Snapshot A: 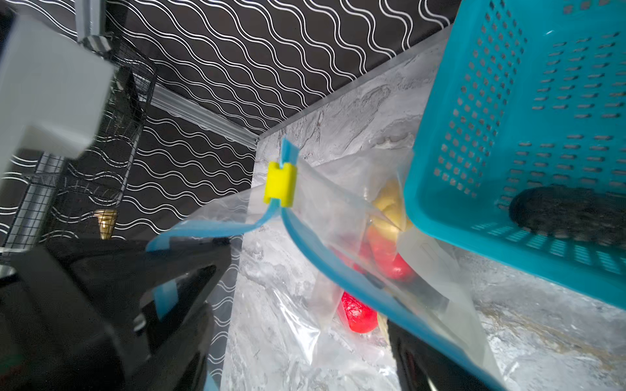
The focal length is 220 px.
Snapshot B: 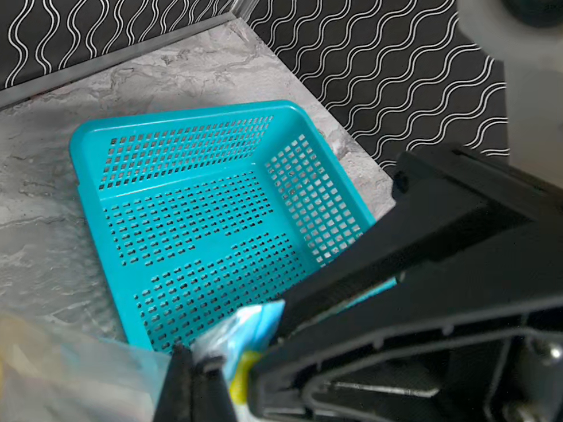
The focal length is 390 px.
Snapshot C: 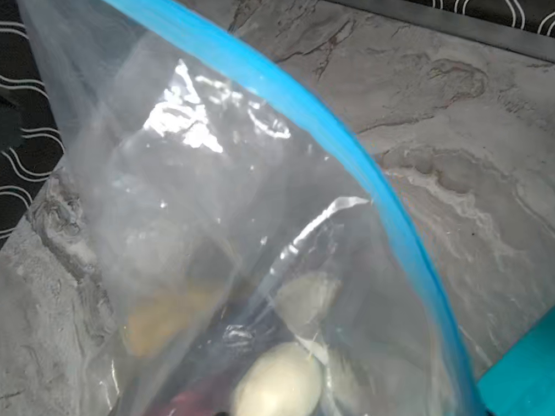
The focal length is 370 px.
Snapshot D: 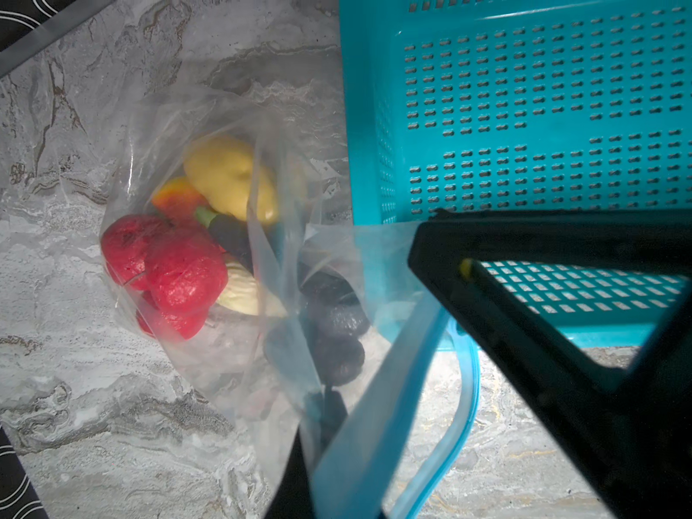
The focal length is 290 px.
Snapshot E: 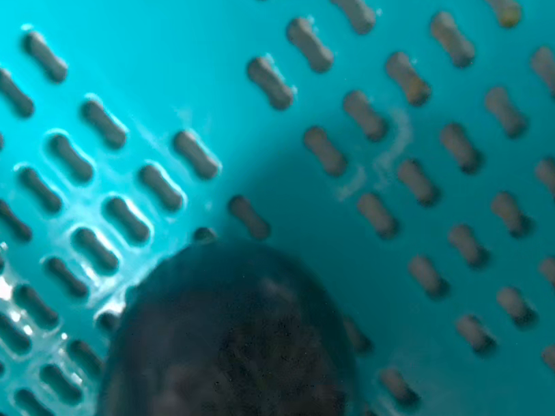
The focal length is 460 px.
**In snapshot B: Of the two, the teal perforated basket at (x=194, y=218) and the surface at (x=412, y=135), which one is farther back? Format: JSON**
{"result": "surface at (x=412, y=135)"}

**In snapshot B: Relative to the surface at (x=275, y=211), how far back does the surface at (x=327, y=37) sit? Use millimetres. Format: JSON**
{"result_mm": 201}

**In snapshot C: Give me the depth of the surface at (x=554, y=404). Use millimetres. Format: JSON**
{"result_mm": 203}

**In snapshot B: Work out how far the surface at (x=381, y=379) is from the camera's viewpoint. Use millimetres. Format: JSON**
{"result_mm": 122}

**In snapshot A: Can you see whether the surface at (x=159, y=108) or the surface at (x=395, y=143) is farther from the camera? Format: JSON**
{"result": "surface at (x=159, y=108)"}

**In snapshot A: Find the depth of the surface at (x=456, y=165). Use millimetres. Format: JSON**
{"result_mm": 209}

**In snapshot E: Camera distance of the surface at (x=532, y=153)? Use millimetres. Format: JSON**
{"result_mm": 84}

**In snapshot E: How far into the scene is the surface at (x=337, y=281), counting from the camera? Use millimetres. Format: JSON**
{"result_mm": 91}

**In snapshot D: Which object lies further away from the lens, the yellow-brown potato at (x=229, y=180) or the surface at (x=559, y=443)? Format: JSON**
{"result": "yellow-brown potato at (x=229, y=180)"}

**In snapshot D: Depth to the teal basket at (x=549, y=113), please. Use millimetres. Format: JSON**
{"result_mm": 257}

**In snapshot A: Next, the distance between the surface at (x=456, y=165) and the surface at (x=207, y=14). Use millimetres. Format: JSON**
{"result_mm": 433}

